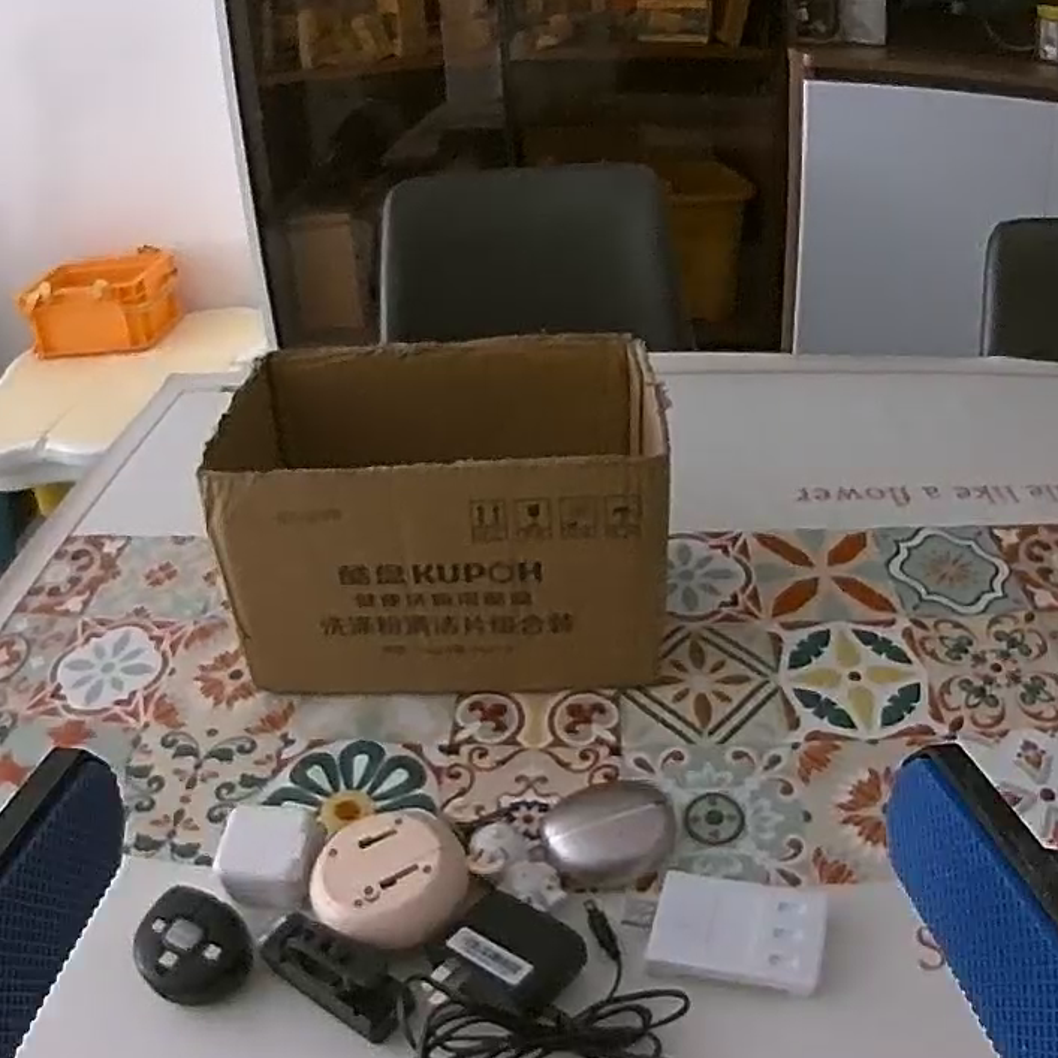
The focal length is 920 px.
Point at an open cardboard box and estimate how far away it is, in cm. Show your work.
Location: (439, 511)
Opposite edges: (203, 522), (668, 510)
Size in the image = √((668 - 203)² + (522 - 510)²) = 465 px
Actual size ≈ 22.9 cm
Distance = focal length · actual size / size in the image = 920 · 22.9 / 465 = 45.3 cm
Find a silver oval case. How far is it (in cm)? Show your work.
Location: (608, 828)
Opposite edges: (547, 858), (675, 815)
Size in the image = √((675 - 547)² + (858 - 815)²) = 135 px
Actual size ≈ 6.1 cm
Distance = focal length · actual size / size in the image = 920 · 6.1 / 135 = 41.6 cm
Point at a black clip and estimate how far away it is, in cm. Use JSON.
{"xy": [329, 968], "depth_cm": 32.6}
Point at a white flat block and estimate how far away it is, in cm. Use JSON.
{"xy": [737, 936], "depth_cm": 35.0}
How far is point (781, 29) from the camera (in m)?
1.179
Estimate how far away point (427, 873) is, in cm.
36.8
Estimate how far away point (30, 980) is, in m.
0.078
